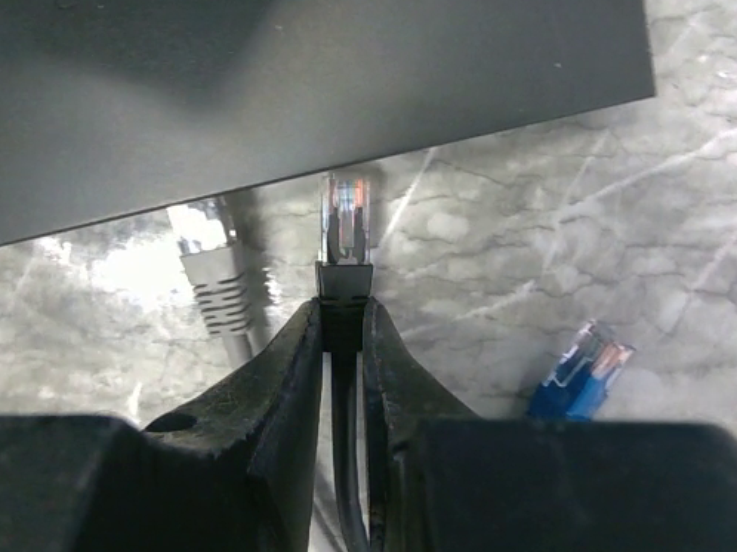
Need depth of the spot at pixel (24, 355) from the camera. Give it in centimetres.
Close to 16.1 cm.

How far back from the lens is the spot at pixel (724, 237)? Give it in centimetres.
Approximately 14.4 cm.

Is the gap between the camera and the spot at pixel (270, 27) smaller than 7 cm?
no

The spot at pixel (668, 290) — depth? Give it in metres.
It's about 0.148 m away.

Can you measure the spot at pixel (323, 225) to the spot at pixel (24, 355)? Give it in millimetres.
roughly 93 mm

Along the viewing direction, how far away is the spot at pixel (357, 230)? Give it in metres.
Its depth is about 0.142 m.

